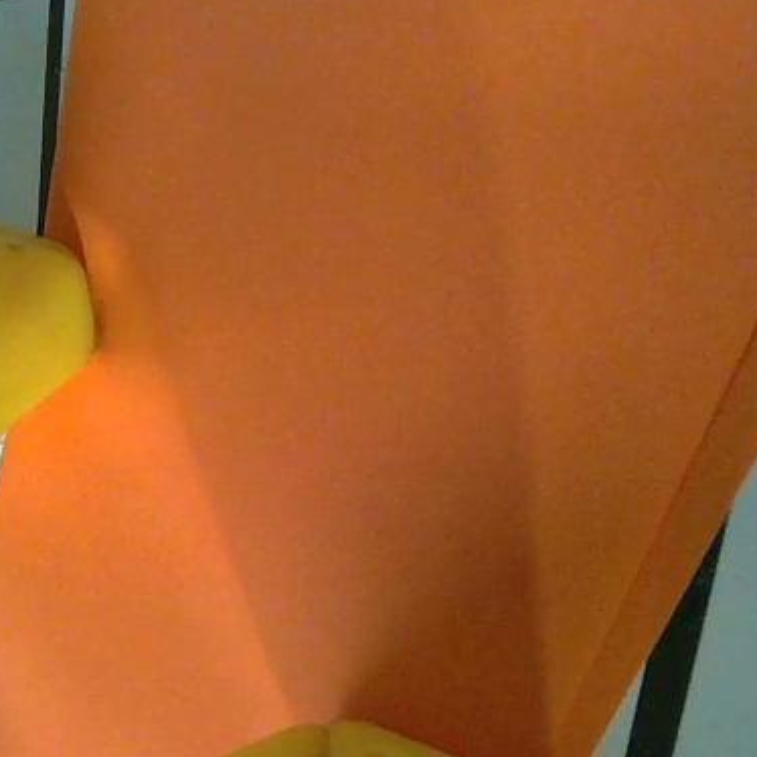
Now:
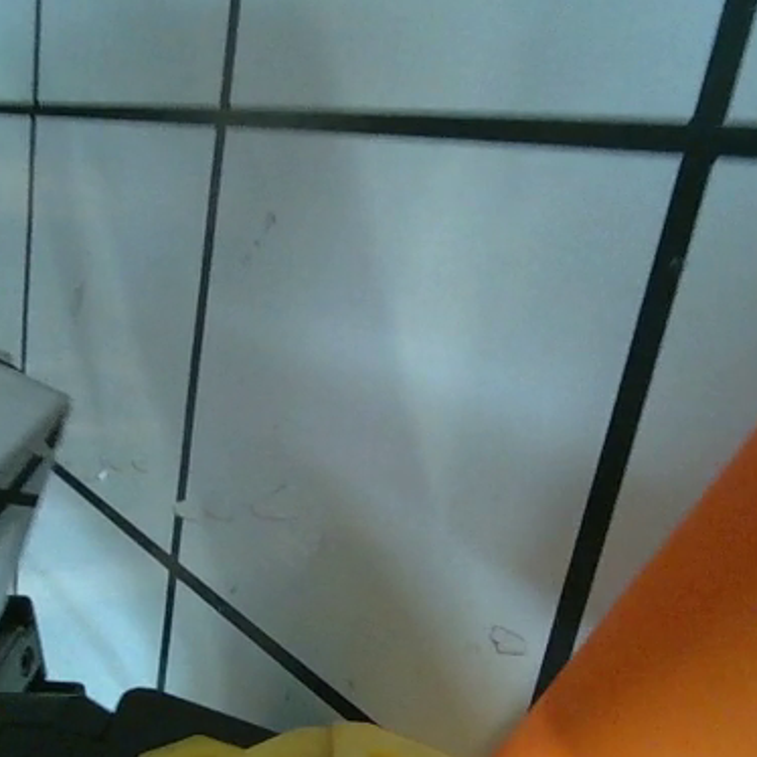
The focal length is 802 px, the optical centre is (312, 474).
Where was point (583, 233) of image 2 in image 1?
[8, 66]
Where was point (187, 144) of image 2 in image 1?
out of view
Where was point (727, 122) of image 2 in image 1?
out of view
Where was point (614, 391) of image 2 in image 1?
[37, 185]
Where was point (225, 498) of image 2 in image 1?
out of view
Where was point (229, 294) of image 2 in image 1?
out of view
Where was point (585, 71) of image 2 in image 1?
out of view
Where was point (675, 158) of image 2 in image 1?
out of view
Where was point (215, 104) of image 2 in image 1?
out of view
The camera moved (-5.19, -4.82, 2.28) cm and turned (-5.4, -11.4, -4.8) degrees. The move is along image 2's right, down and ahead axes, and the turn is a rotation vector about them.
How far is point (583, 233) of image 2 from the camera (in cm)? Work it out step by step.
Same point in image 1: (8, 66)
Lens distortion: small
With the camera's turn undone = (8, 66) rotated by (5.4, 11.4, 4.8) degrees = (206, -28)
Disparity in x = 206 - 583 = -377 px
Pixels from centre = 206 - 312 = -106 px
Depth = (focal length * move right - pixels from centre * move ahead) / disparity = (802 * (-5.19) - (-106) * 2.28) / (-377) = (-4162.38 - (-241.68)) / (-377) = -3920.7 / (-377) = 10.4 cm
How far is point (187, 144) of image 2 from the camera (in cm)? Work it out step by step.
Same point in image 1: out of view, so can't triangulate
Depth ~ 17.1 cm
